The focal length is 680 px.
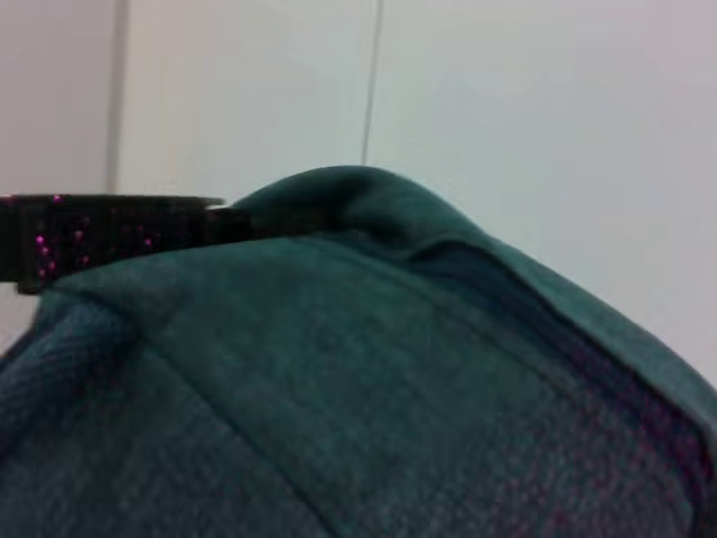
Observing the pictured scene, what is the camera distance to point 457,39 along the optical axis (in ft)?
1.484

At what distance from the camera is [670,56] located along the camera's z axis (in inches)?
13.47

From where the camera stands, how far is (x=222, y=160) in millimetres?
710

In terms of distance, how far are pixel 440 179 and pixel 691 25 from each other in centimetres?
18.1

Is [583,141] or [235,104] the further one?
[235,104]

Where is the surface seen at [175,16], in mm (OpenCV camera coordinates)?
(-220, -294, 791)

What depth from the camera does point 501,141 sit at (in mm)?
427

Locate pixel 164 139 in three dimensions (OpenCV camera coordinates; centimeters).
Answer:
(-24.4, -15.8, 82.5)

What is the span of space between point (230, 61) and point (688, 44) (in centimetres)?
47.5

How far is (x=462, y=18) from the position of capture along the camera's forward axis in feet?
1.472

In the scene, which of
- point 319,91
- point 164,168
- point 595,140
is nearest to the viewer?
point 595,140

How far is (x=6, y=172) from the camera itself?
0.946 m

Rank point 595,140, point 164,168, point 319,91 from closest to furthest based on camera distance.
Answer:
point 595,140 < point 319,91 < point 164,168

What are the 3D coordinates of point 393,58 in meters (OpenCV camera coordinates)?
(0.020, -0.156, 0.502)

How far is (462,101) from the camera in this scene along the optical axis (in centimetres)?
45.1

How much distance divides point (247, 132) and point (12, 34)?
47.0 centimetres

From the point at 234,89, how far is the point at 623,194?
17.50 inches

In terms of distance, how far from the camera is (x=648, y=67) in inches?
13.86

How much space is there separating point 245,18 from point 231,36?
0.031 metres

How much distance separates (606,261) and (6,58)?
0.866m

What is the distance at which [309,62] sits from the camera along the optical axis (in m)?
0.586

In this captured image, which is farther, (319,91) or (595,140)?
(319,91)

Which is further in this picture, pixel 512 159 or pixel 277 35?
pixel 277 35
